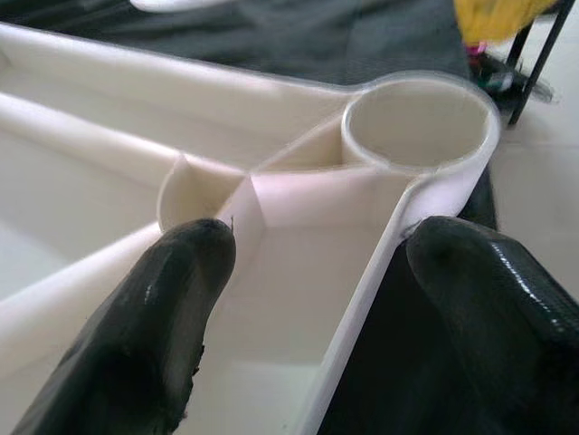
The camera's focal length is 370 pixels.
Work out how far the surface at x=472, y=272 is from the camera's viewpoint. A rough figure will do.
Its depth is about 8 cm.
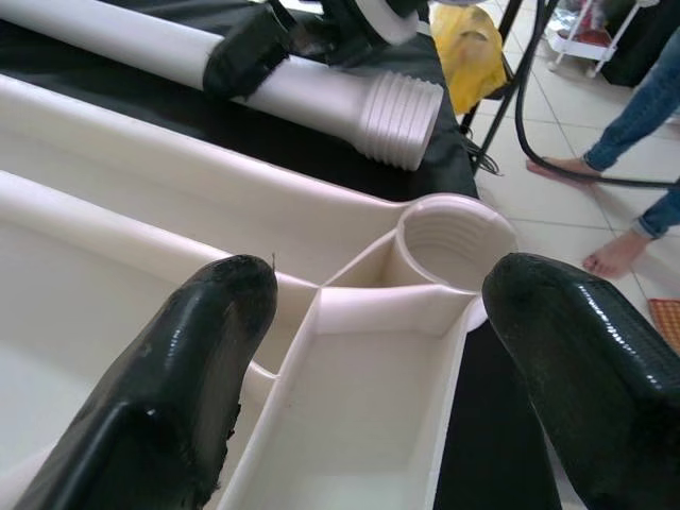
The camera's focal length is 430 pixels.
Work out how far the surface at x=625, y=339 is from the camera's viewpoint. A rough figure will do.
Its depth is about 6 cm.
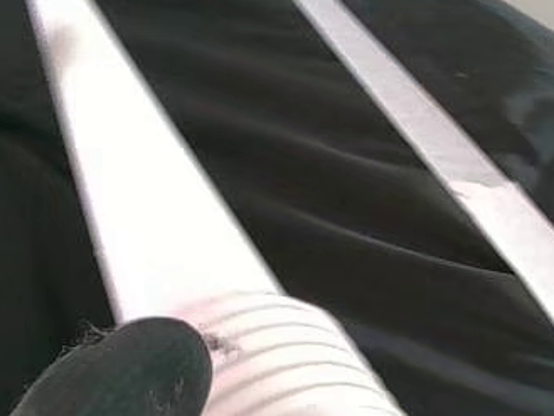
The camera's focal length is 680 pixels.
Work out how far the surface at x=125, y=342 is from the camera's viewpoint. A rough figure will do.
Its depth is about 8 cm.
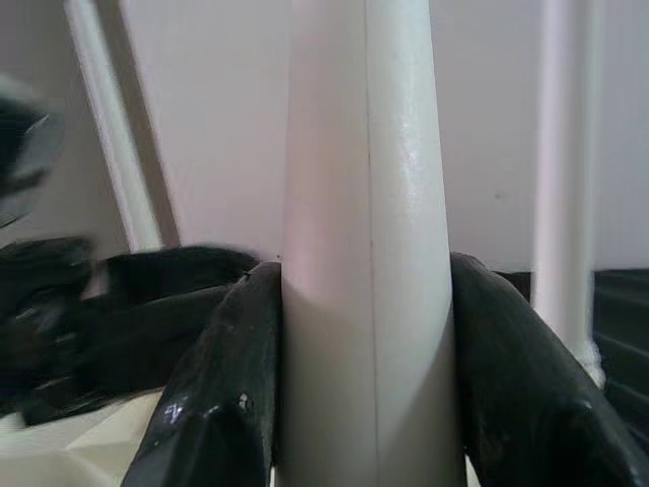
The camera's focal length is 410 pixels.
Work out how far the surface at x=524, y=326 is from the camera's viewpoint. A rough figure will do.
Its depth is about 6 cm.
